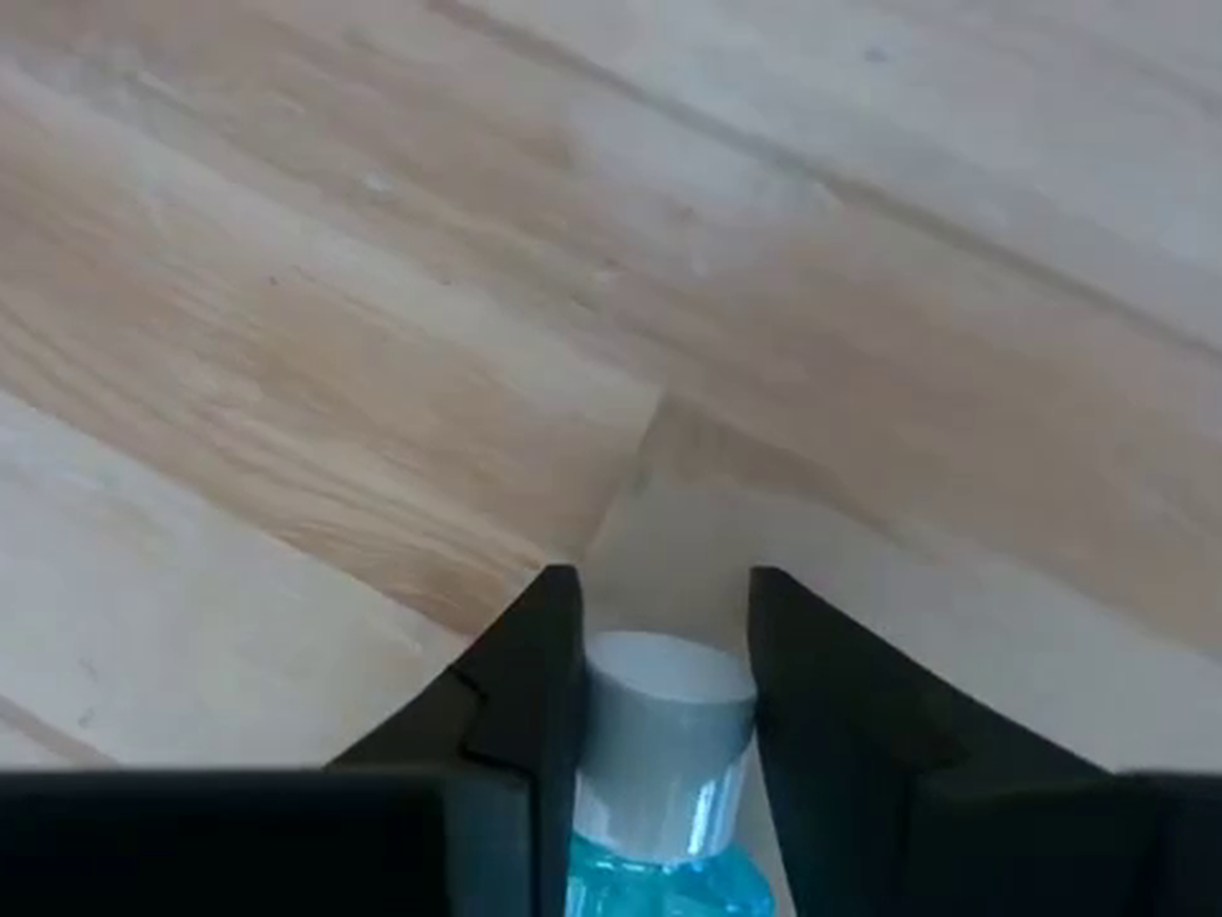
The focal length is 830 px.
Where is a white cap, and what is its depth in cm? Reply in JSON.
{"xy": [668, 686], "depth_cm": 9.0}
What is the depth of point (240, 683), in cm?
12.2
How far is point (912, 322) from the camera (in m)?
0.107
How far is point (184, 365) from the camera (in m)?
0.119
